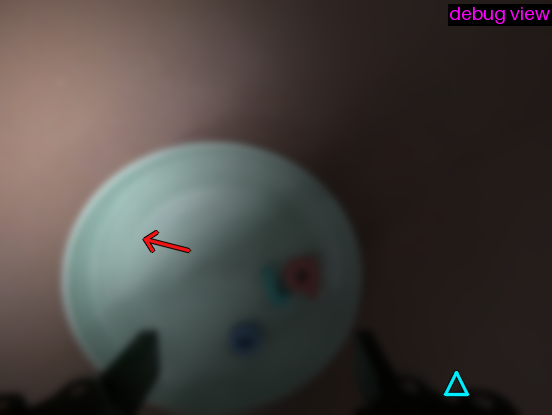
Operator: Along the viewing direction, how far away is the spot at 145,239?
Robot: 23.1 cm.
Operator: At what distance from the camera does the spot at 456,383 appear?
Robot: 29.7 cm.
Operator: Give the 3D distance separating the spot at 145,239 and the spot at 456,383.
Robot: 29.3 cm.
